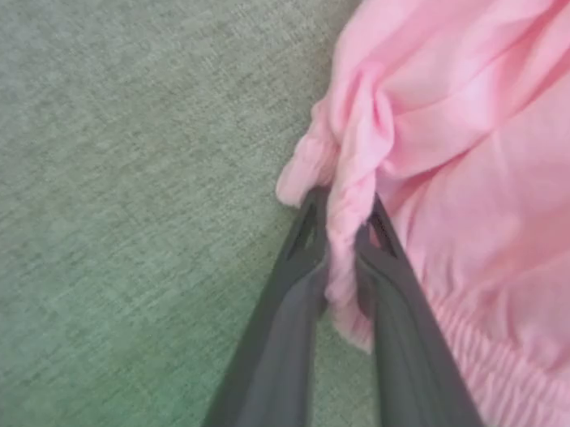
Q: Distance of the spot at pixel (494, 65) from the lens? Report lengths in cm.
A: About 10.1 cm from the camera.
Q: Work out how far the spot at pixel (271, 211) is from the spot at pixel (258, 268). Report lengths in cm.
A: 1.4 cm or so.
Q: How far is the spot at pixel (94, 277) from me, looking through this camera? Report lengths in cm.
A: The depth is 9.1 cm.
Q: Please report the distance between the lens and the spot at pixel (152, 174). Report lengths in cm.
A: 9.1 cm, roughly.
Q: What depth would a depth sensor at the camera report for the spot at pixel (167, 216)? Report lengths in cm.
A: Estimated at 9.2 cm.
